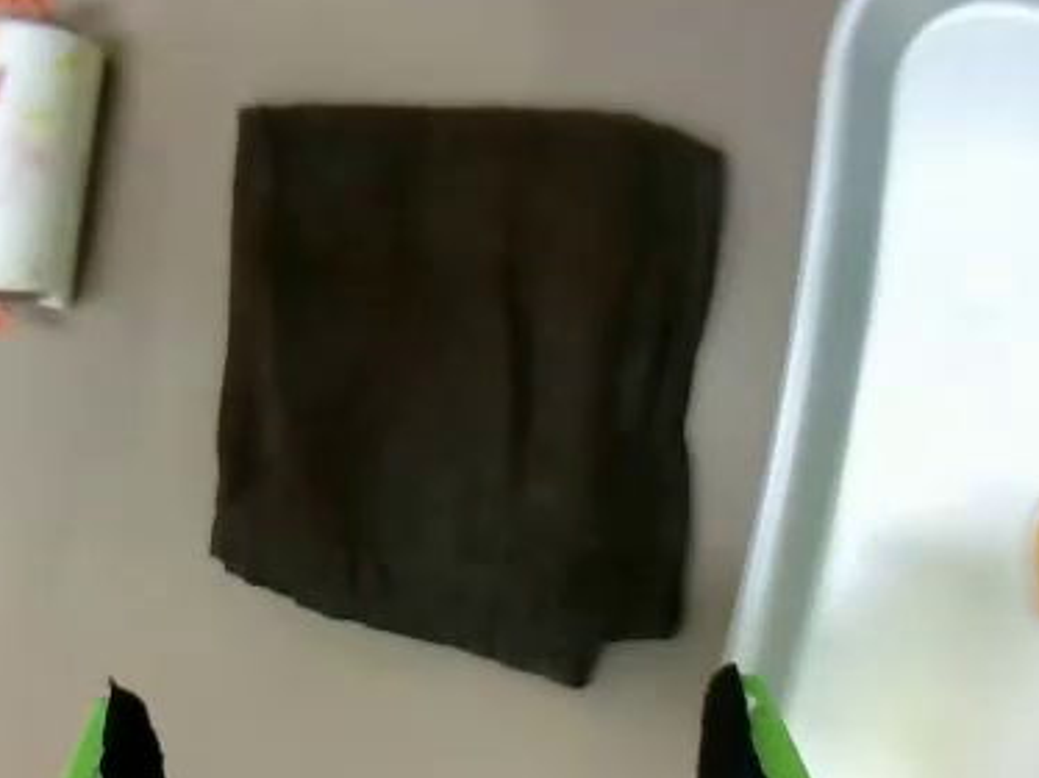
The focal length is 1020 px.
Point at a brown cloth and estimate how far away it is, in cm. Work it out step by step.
Position in the image: (473, 287)
Endpoints: (435, 641), (486, 110)
Apparent size = sqrt((486 - 435)^2 + (641 - 110)^2) = 533 px
True size: about 16.8 cm
Distance = focal length * true size / apparent size = 1020 * 16.8 / 533 = 32.2 cm
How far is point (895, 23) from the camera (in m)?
0.234
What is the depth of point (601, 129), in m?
0.286
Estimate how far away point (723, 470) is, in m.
0.281
